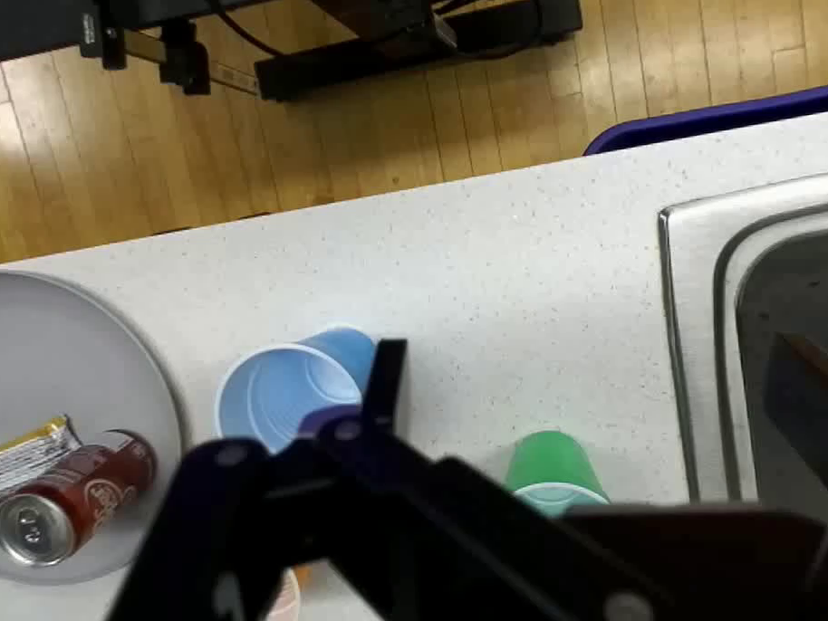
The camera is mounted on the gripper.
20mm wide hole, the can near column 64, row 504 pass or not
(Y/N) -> N
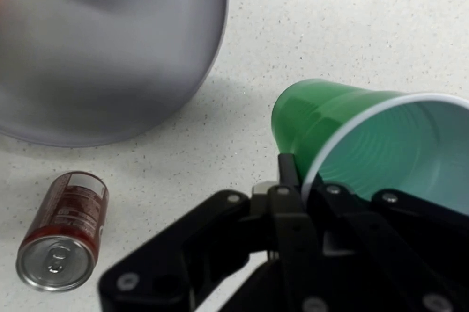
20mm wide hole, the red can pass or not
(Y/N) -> N
